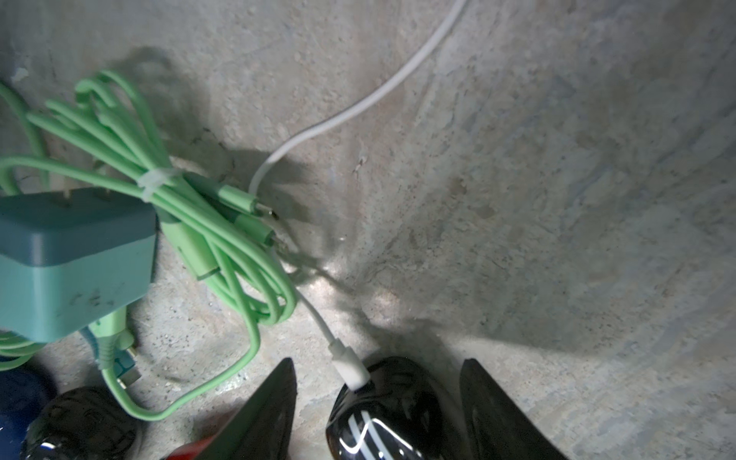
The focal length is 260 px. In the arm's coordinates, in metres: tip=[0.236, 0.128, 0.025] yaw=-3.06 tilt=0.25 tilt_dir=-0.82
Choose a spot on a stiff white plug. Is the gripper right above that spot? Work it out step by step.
Stiff white plug: pixel (349, 368)
Where the gripper would land: (384, 329)
Error right in the picture ≈ -0.012 m
Error up in the picture ≈ -0.007 m
Picture right, in the arm's axes = (cos(yaw), sin(yaw)) = (cos(-3.06), sin(-3.06)) = (-0.997, -0.082)
Picture up, in the arm's axes = (-sin(yaw), cos(yaw)) = (0.082, -0.997)
Move = error right × picture right + error up × picture up = -0.012 × (-0.997, -0.082) + (-0.007) × (0.082, -0.997) = (0.011, 0.008) m
Target = tip + move = (0.236, 0.128) + (0.011, 0.008) = (0.247, 0.136) m
Distance to move = √(0.011² + 0.008²) = 0.014 m
Lined up (within 0.02 m)? 0.014 < 0.02, so yes
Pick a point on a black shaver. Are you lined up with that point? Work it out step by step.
Black shaver: pixel (382, 414)
Where the gripper would land: (384, 329)
Error right in the picture ≈ 0.004 m
Error up in the picture ≈ -0.014 m
Picture right, in the arm's axes = (cos(yaw), sin(yaw)) = (cos(-3.06), sin(-3.06)) = (-0.997, -0.082)
Picture up, in the arm's axes = (-sin(yaw), cos(yaw)) = (0.082, -0.997)
Move = error right × picture right + error up × picture up = 0.004 × (-0.997, -0.082) + (-0.014) × (0.082, -0.997) = (-0.005, 0.014) m
Target = tip + move = (0.236, 0.128) + (-0.005, 0.014) = (0.231, 0.142) m
Distance to move = √((-0.005)² + 0.014²) = 0.015 m
Lined up (within 0.02 m)? 0.015 < 0.02, so yes
